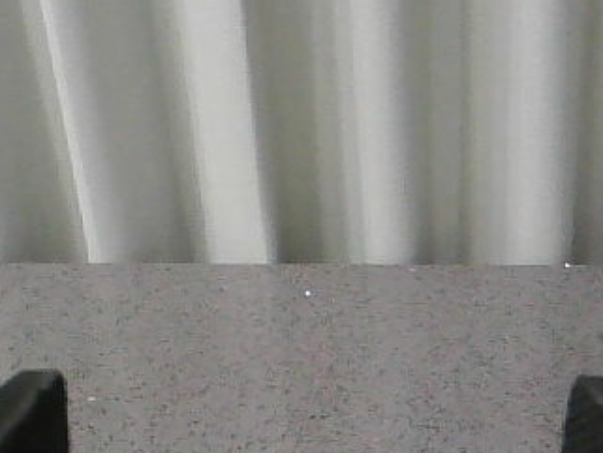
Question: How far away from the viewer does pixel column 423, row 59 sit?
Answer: 29.7 inches

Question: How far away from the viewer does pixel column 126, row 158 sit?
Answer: 33.2 inches

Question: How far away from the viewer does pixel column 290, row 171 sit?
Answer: 32.3 inches

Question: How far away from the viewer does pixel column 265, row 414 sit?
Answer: 25.2 inches

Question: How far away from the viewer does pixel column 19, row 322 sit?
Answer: 30.8 inches

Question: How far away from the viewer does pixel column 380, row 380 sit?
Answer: 26.0 inches

